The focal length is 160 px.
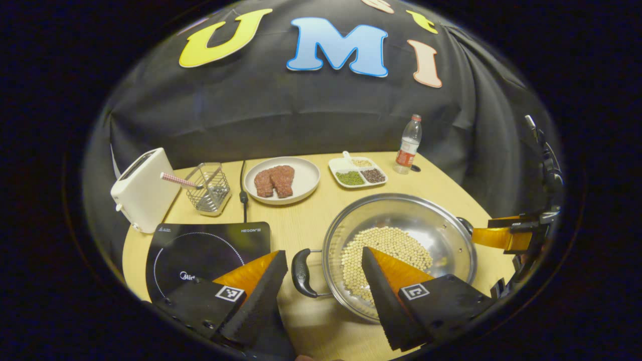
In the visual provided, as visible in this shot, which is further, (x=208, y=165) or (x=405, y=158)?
(x=405, y=158)

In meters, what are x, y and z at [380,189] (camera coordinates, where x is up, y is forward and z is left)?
(-0.023, 0.435, -0.170)

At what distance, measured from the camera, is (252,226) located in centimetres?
25.8

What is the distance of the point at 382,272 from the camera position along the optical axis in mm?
98

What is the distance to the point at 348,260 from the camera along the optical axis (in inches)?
9.23

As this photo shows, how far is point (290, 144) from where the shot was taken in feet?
1.819

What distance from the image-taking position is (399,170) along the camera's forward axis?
1.659ft

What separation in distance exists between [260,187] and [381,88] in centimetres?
57.8

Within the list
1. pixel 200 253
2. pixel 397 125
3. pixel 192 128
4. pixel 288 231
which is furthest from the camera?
pixel 397 125

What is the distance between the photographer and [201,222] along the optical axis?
1.005 feet

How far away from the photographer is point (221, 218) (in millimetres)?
328

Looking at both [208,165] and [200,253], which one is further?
[208,165]

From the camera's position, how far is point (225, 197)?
0.364 m

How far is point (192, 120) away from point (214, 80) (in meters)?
0.176

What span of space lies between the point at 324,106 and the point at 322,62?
7.19 inches

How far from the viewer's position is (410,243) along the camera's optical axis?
25.8cm

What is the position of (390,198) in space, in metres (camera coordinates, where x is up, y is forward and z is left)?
(-0.035, 0.292, -0.136)

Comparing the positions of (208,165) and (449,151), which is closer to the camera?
(208,165)

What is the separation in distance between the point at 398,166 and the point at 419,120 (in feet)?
0.638

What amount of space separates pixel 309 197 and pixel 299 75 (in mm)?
434

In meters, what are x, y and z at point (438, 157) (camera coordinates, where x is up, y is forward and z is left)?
(0.157, 0.692, -0.632)

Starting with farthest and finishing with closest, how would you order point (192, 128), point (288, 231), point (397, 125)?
point (397, 125) > point (192, 128) > point (288, 231)

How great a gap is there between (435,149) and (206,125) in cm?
105.7
